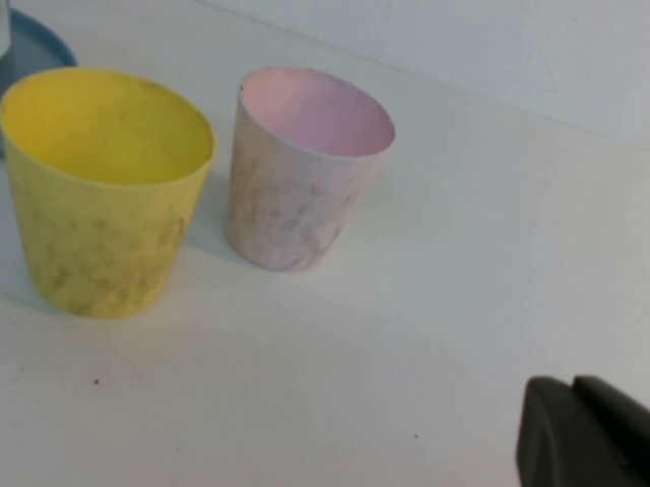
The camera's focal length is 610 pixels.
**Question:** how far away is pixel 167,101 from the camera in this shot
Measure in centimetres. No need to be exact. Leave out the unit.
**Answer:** 30

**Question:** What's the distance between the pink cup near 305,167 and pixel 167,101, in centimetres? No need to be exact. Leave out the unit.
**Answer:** 7

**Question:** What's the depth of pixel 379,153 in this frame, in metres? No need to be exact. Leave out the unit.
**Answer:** 0.32

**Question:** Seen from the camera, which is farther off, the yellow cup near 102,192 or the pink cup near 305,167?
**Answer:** pink cup

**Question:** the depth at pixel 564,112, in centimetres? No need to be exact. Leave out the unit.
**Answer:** 70

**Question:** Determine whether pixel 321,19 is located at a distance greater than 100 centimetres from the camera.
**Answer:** No

